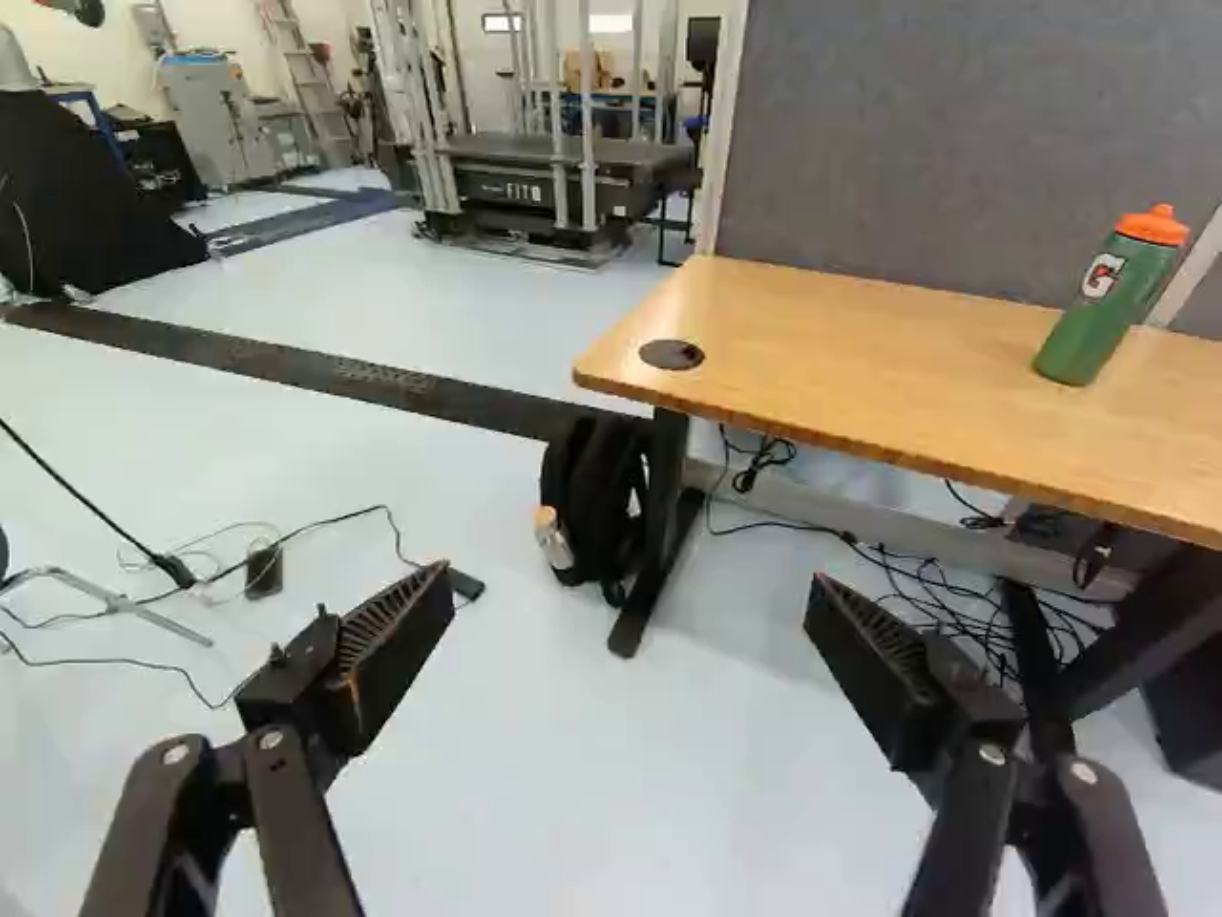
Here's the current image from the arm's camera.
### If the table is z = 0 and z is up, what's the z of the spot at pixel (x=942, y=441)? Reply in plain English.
It's 0.0 cm up.

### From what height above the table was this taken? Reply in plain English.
It's 30.6 cm up.

